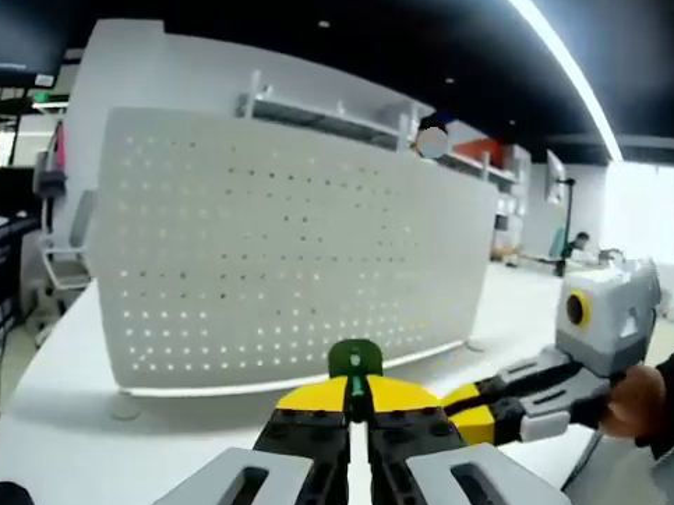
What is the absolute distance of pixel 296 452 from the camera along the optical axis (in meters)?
0.062

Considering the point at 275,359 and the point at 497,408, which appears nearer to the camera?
the point at 497,408

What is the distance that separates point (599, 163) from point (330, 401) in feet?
20.751

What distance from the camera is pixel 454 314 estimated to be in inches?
23.23

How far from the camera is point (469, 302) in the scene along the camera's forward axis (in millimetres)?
611

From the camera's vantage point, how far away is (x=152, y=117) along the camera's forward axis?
26.6cm

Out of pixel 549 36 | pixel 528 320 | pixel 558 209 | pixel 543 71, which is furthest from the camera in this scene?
pixel 558 209

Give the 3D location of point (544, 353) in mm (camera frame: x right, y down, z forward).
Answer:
(167, 85, 187)

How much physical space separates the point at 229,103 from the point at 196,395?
2788 mm

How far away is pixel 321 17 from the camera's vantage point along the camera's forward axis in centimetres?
200.2

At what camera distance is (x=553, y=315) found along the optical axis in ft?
2.711

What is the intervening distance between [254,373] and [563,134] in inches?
206.77

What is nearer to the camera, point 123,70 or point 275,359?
point 275,359

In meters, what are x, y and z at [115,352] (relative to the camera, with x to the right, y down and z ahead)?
(-0.291, 0.133, 0.292)

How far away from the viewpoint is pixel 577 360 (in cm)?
15.5

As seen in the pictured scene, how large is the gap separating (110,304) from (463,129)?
4.653 meters

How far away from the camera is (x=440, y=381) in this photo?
18.57 inches

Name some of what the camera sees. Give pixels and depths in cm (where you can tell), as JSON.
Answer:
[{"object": "white table", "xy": [110, 455]}, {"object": "white perforated mounting plate", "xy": [292, 246], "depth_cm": 38.6}, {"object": "small green hook assembly", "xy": [355, 360], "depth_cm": 12.1}]
